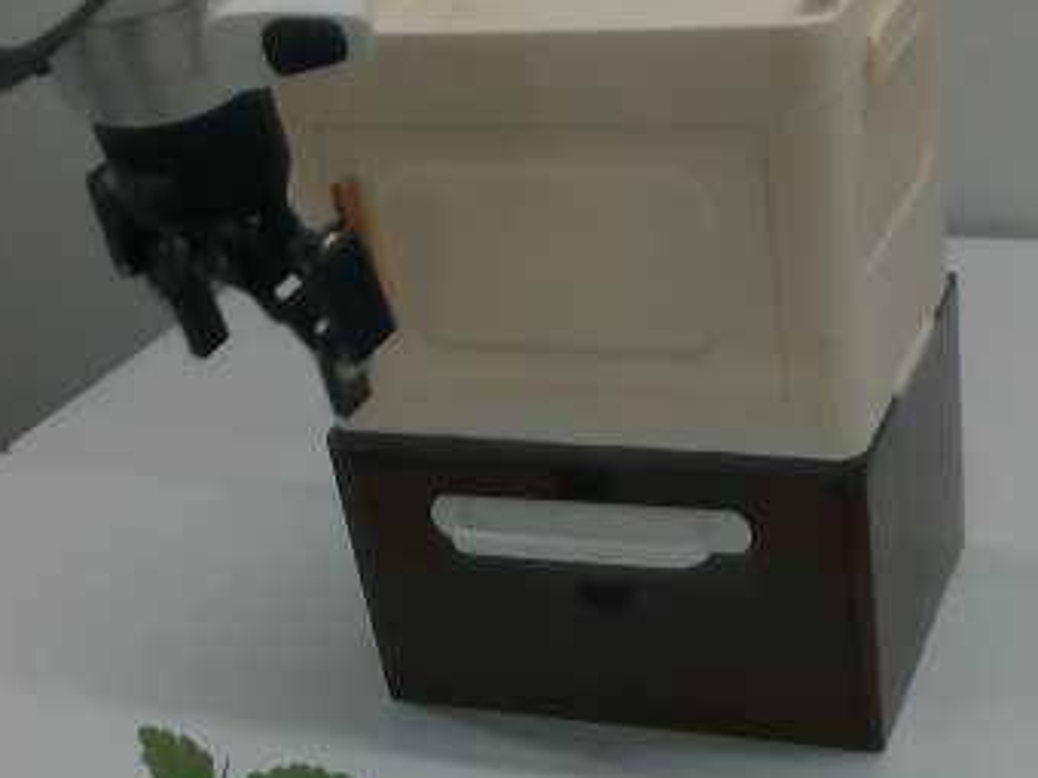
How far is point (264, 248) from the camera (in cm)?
79.9
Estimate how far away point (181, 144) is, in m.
0.75
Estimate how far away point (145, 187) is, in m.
0.77
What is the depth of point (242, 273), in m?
0.81
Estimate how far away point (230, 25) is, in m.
0.72
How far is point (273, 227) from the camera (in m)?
0.79
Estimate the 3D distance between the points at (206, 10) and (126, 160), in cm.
8.0
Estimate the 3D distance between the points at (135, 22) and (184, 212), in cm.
9.1
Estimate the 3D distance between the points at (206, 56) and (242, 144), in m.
0.05
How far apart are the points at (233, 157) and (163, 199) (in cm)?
3.5
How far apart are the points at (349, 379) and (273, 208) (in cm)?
8.9
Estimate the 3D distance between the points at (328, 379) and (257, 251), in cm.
7.0
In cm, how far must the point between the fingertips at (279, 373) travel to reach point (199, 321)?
4.7
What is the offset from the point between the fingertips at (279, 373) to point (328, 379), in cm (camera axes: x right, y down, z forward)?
3.1, 0.9, -4.5
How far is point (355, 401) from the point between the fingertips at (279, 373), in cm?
5.8
